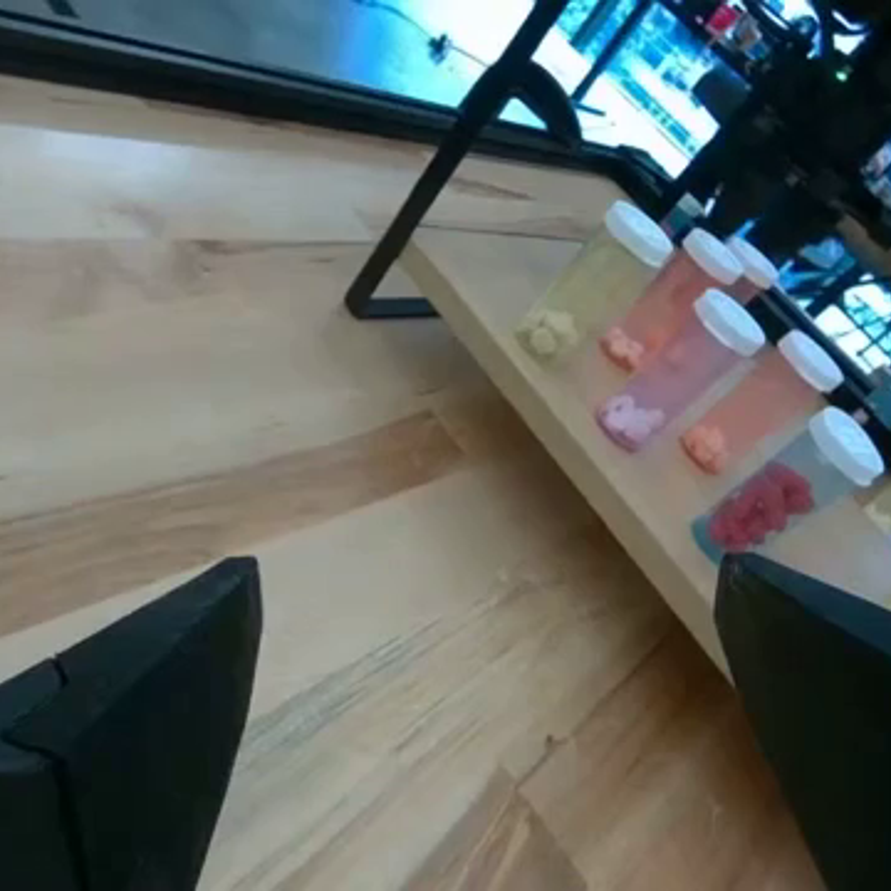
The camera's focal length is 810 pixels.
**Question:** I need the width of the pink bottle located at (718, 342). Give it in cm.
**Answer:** 2.2

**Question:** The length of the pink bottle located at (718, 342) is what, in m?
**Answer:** 0.063

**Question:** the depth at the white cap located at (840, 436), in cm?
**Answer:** 25.6

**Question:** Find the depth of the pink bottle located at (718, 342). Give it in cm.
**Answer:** 27.1

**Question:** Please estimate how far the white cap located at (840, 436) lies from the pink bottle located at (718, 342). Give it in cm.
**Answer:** 4.9

